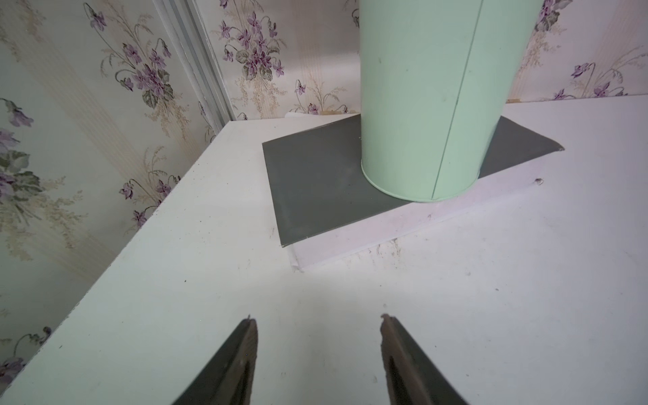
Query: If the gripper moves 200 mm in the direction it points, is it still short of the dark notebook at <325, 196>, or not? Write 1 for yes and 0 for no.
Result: 0
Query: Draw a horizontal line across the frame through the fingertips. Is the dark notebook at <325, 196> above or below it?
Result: above
